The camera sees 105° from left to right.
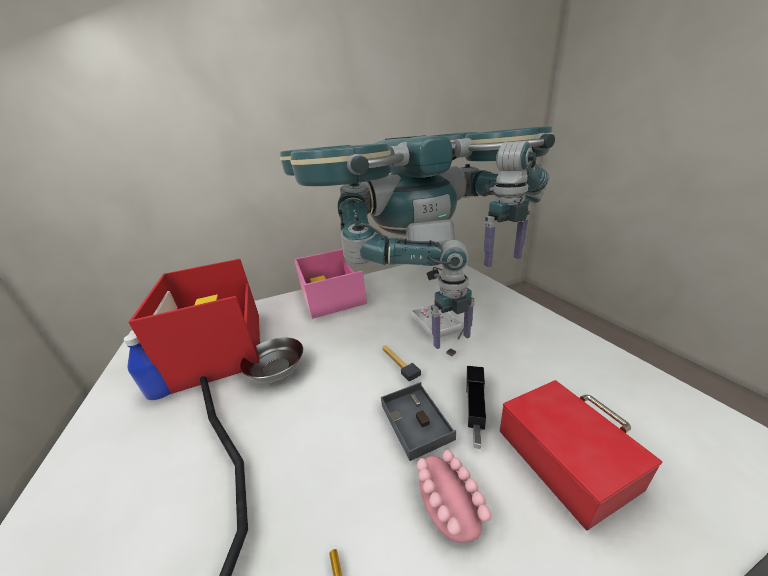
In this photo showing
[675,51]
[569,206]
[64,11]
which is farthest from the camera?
[569,206]

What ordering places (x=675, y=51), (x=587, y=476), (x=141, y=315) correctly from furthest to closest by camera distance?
(x=675, y=51), (x=141, y=315), (x=587, y=476)

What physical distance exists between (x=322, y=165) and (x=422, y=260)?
0.29 m

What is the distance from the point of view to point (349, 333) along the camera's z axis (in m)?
0.91

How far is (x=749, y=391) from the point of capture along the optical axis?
1.46m

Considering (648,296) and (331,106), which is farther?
(648,296)

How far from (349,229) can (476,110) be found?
1.70 meters

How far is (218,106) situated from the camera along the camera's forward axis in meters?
1.39

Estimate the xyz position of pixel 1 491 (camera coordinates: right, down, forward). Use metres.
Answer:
(-1.462, 0.778, 1.126)

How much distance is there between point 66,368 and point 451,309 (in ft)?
6.86

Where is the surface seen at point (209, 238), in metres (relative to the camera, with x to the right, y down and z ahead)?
(-0.945, -0.268, 1.596)

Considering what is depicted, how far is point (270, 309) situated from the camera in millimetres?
1090

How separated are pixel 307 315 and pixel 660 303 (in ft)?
6.63

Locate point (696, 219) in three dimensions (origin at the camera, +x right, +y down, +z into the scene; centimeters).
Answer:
(158.8, -34.8, 149.7)

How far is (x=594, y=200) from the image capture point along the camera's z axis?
6.365 feet

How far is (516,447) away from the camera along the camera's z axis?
0.54 metres

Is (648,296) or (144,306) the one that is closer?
(144,306)

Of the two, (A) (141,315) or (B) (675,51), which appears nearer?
(A) (141,315)

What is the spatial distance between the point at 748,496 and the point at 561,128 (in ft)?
7.30

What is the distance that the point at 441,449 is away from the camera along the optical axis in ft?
1.82

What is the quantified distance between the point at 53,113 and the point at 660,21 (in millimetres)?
2782

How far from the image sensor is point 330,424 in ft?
2.05

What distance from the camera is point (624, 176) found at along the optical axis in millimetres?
1747
